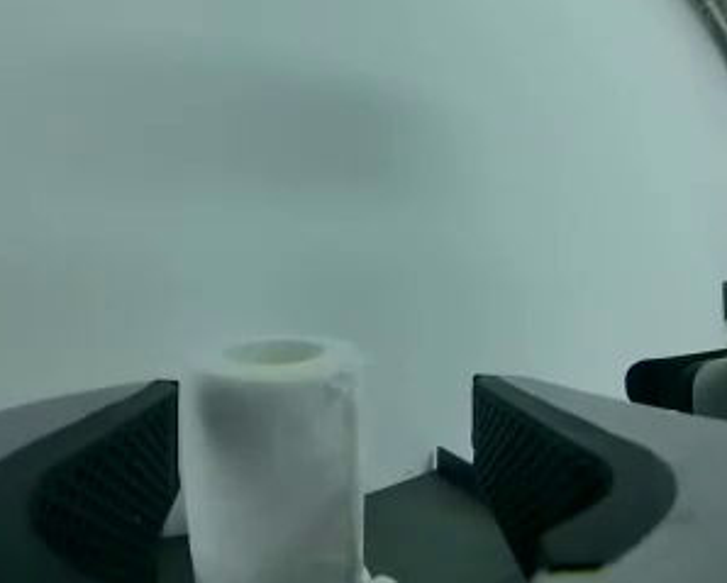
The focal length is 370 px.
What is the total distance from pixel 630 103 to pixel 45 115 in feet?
2.299

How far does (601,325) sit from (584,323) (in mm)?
40

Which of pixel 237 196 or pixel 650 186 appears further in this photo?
pixel 650 186

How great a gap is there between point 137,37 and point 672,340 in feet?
2.409

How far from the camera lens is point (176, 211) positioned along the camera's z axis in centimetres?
16.7

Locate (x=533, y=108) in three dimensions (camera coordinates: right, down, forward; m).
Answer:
(0.171, -0.171, 0.314)

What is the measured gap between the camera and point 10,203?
0.126 metres

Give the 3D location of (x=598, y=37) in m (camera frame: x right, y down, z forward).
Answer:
(0.376, -0.364, 0.425)

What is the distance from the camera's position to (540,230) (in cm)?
31.2

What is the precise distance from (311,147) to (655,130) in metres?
0.655

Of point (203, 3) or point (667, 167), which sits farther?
point (667, 167)

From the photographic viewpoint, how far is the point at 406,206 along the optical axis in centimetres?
23.6

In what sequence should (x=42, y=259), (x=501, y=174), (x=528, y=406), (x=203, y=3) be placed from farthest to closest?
(x=501, y=174) → (x=203, y=3) → (x=42, y=259) → (x=528, y=406)

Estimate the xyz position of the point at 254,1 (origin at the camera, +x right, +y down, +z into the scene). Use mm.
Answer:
(-68, -179, 176)

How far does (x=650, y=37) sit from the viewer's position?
1.944 ft

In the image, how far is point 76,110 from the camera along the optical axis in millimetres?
136

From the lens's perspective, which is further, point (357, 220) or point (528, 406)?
point (357, 220)

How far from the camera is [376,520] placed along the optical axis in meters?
0.183

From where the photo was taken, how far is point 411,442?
0.796ft

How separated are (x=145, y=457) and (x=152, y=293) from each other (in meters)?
0.112

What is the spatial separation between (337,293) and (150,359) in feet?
0.344

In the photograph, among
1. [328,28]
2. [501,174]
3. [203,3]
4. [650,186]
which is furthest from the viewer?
[650,186]

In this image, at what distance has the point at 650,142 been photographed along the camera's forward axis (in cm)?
49.0
